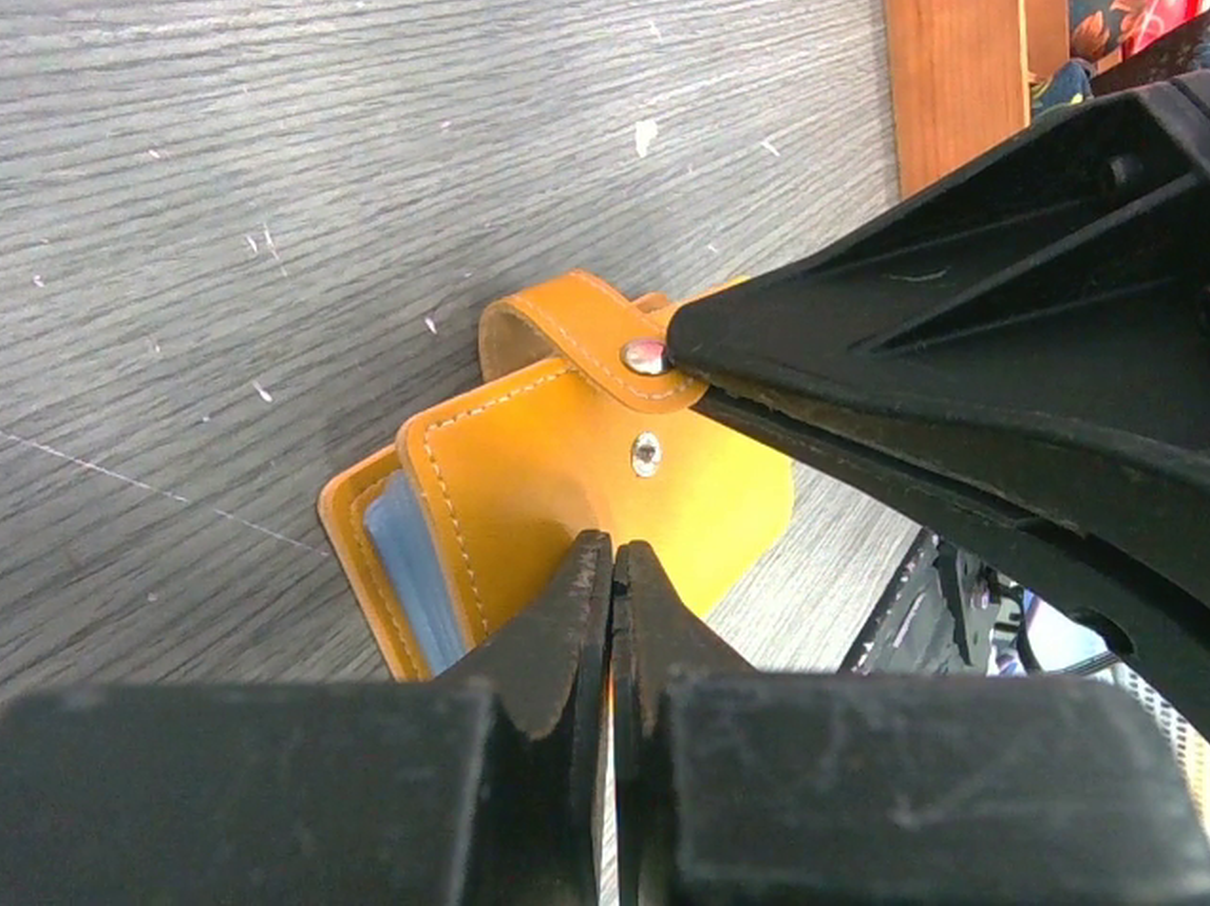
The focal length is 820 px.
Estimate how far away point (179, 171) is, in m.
0.113
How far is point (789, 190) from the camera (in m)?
0.256
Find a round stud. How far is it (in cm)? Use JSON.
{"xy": [646, 350], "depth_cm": 14.4}
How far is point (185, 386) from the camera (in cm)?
11.5
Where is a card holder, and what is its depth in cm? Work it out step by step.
Position in the image: (511, 458)
Edges: (371, 626), (699, 383)
Apparent size = sqrt((699 - 371)**2 + (626 - 383)**2) = 408 px
Real size ~ 6.7 cm
Distance from the camera = focal length * real size / apparent size = 820 * 6.7 / 408 = 13.5 cm
